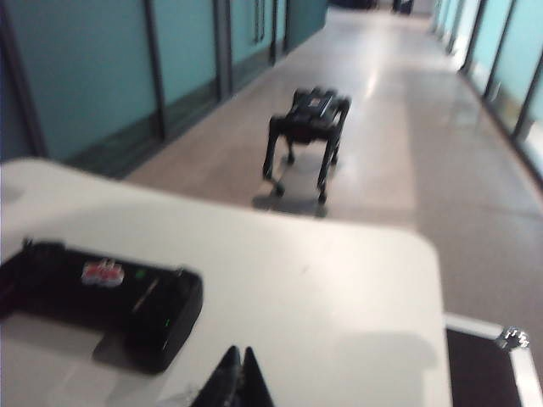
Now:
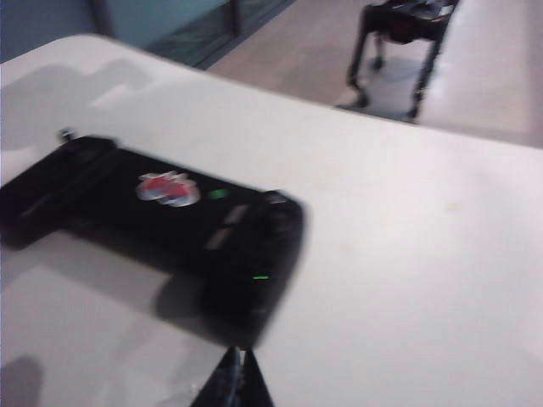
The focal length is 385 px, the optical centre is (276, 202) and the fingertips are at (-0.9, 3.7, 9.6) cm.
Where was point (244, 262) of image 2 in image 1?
[155, 316]
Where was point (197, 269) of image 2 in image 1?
[123, 325]
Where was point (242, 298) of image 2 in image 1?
[154, 338]
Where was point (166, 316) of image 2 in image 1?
[100, 362]
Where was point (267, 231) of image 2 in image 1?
[173, 294]
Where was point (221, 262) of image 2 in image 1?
[141, 318]
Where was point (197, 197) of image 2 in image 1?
[124, 278]
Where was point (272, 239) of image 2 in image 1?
[177, 299]
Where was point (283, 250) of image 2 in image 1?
[185, 305]
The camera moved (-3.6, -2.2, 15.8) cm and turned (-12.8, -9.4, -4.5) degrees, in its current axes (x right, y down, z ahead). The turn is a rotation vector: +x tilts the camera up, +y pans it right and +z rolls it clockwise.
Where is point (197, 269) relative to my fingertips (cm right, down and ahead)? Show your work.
In image 1: (123, 325)
Lens distortion: small
Corrected for the turn = (123, 325) rotated by (12.8, 9.4, 4.5) degrees = (192, 223)
Disparity in y = 223 - 269 = -46 px
Pixels from centre = 223 - 202 = 21 px
Depth = (focal length · move down - pixels from centre · move ahead) / disparity = (385 · (-2.2) - 21 · 15.8) / (-46) = (-847 - 331.8) / (-46) = -1178.8 / (-46) = 25.6 cm
Right of the camera = (x - centre x) · depth / focal length = (197 - 276) · 25.6 / 385 = -5.3 cm
Down from the camera = (y - centre y) · depth / focal length = (269 - 202) · 25.6 / 385 = 4.5 cm
From the fingertips = (right, down, depth) - fingertips = (-5.3, 4.5, 25.6) - (-0.9, 3.7, 9.6) = (-4.4, 0.8, 16.0) cm
Is that point where the fingertips would close? no
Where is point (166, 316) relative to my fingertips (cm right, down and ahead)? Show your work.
In image 1: (100, 362)
Lens distortion: small
Corrected for the turn = (100, 362) rotated by (12.8, 9.4, 4.5) degrees = (172, 252)
Disparity in y = 252 - 316 = -64 px
Pixels from centre = 252 - 202 = 50 px
Depth = (focal length · move down - pixels from centre · move ahead) / disparity = (385 · (-2.2) - 50 · 15.8) / (-64) = (-847 - 790) / (-64) = -1637 / (-64) = 25.6 cm
Right of the camera = (x - centre x) · depth / focal length = (166 - 276) · 25.6 / 385 = -7.3 cm
Down from the camera = (y - centre y) · depth / focal length = (316 - 202) · 25.6 / 385 = 7.6 cm
From the fingertips = (right, down, depth) - fingertips = (-7.3, 7.6, 25.6) - (-0.9, 3.7, 9.6) = (-6.4, 3.9, 16.0) cm
Is that point where the fingertips would close? no
